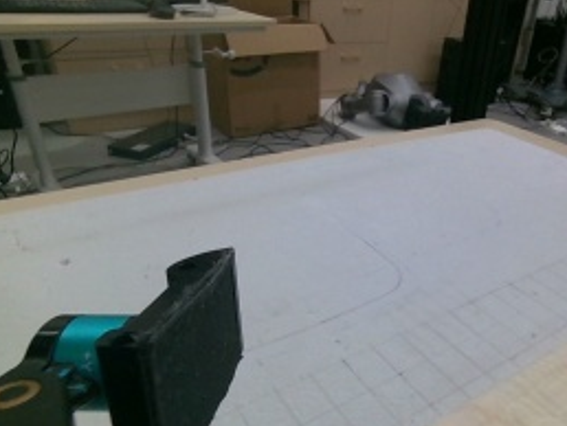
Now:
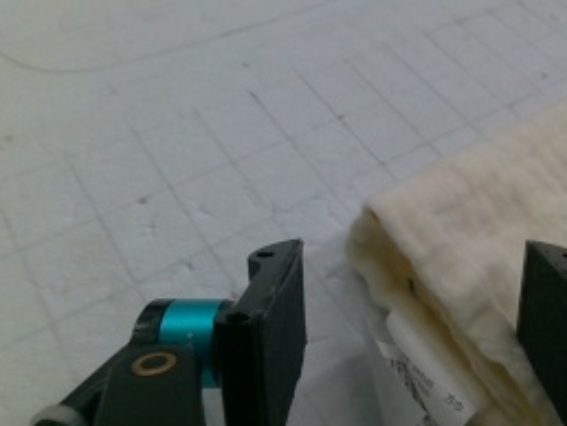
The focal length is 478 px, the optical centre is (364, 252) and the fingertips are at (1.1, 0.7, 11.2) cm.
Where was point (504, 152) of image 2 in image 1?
[507, 394]
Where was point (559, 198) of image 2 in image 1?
[545, 419]
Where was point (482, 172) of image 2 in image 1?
[493, 407]
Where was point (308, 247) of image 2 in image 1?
out of view
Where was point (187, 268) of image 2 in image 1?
out of view
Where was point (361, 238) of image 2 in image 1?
out of view
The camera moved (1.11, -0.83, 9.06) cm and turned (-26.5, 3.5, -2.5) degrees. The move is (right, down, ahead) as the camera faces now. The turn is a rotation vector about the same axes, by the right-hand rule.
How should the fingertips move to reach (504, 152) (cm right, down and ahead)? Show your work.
Match in image 1: (507, 394)
Lens distortion: small
Corrected for the turn = (507, 394) rotated by (26.5, -3.5, 2.5) degrees = (470, 173)
Disparity in x = 470 − 504 = -34 px
Pixels from centre = 470 − 364 = 106 px
Depth = (focal length × move right − pixels from centre × move ahead) ÷ disparity = (478 × 1.11 − 106 × 9.06) ÷ (-34) = (530.58 − 960.36) ÷ (-34) = -429.78 ÷ (-34) = 12.6 cm
Right of the camera = (x − centre x) × depth ÷ focal length = (504 − 364) × 12.6 ÷ 478 = 3.7 cm
Down from the camera = (y − centre y) × depth ÷ focal length = (152 − 252) × 12.6 ÷ 478 = -2.6 cm
From the fingertips = (right, down, depth) − fingertips = (3.7, -2.6, 12.6) − (1.1, 0.7, 11.2) = (2.6, -3.3, 1.4) cm
Between the fingers? no
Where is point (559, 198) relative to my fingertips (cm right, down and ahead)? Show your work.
Match in image 1: (545, 419)
Lens distortion: small
Corrected for the turn = (545, 419) rotated by (26.5, -3.5, 2.5) degrees = (502, 197)
Disparity in x = 502 − 559 = -57 px
Pixels from centre = 502 − 364 = 138 px
Depth = (focal length × move right − pixels from centre × move ahead) ÷ disparity = (478 × 1.11 − 138 × 9.06) ÷ (-57) = (530.58 − 1250.28) ÷ (-57) = -719.7 ÷ (-57) = 12.6 cm
Right of the camera = (x − centre x) × depth ÷ focal length = (559 − 364) × 12.6 ÷ 478 = 5.1 cm
Down from the camera = (y − centre y) × depth ÷ focal length = (198 − 252) × 12.6 ÷ 478 = -1.4 cm
From the fingertips = (right, down, depth) − fingertips = (5.1, -1.4, 12.6) − (1.1, 0.7, 11.2) = (4.0, -2.1, 1.4) cm
Between the fingers? no
